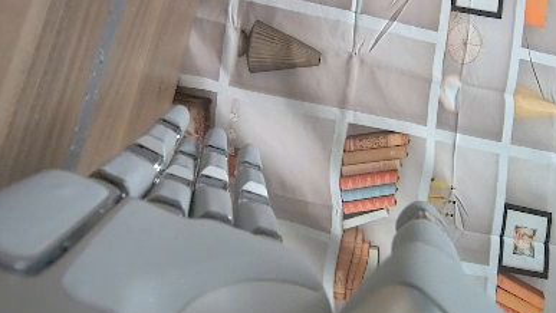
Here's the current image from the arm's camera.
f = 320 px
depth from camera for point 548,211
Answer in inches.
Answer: Roughly 23.3 in
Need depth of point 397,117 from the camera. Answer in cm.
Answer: Roughly 54.0 cm
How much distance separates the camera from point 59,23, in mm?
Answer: Roughly 168 mm
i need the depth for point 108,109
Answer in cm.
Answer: Roughly 25.9 cm
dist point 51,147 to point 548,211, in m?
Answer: Roughly 0.737 m
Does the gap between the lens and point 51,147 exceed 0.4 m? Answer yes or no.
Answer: No
